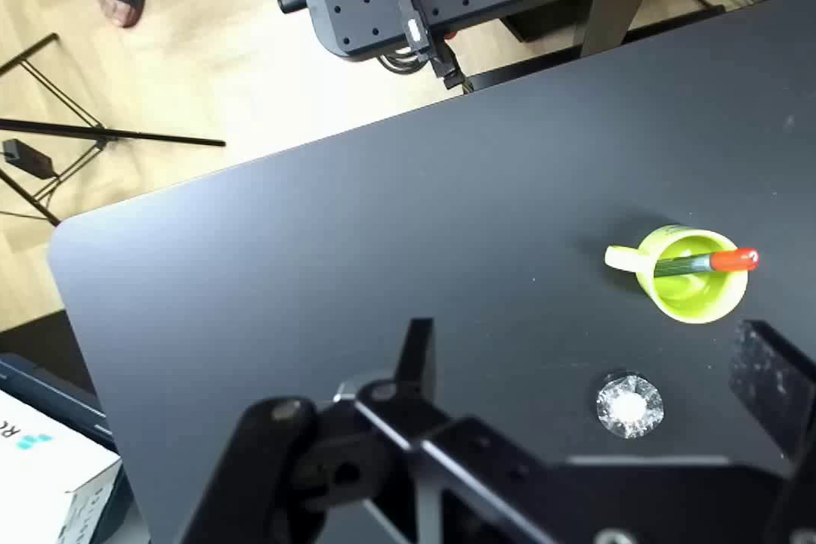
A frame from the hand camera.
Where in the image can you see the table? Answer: (336, 257)
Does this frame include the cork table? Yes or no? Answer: No
